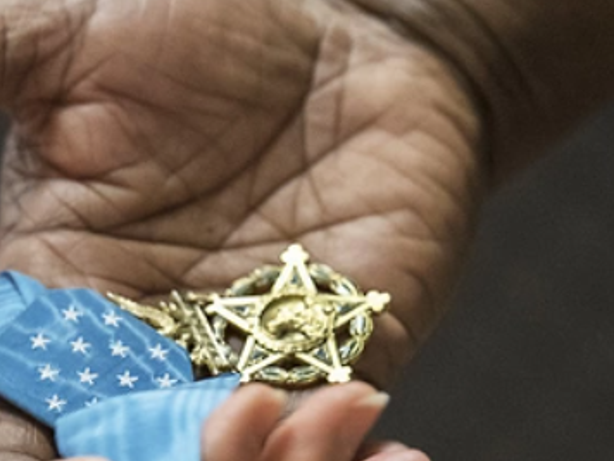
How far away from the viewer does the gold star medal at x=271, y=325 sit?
53.7 cm
